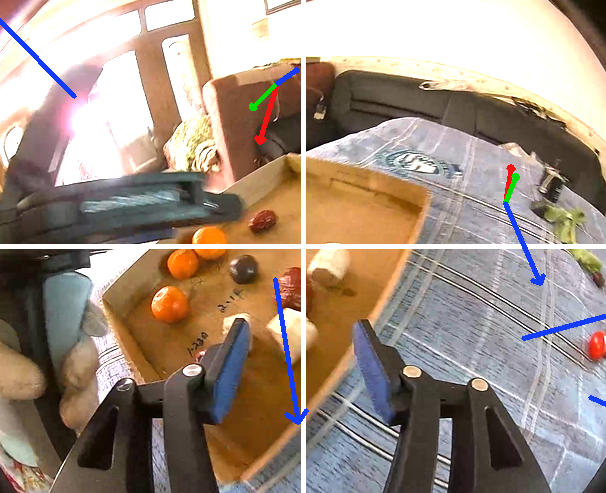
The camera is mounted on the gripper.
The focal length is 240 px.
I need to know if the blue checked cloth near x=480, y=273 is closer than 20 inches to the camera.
yep

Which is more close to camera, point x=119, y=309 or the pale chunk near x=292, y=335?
the pale chunk near x=292, y=335

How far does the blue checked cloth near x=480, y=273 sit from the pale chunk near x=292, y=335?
about 7.7 inches

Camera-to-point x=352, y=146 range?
about 16.4 inches

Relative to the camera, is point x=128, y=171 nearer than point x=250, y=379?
nope

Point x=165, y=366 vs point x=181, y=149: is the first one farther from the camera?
nope

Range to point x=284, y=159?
about 12.8 inches

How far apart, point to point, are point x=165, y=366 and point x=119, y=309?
about 3.5 inches

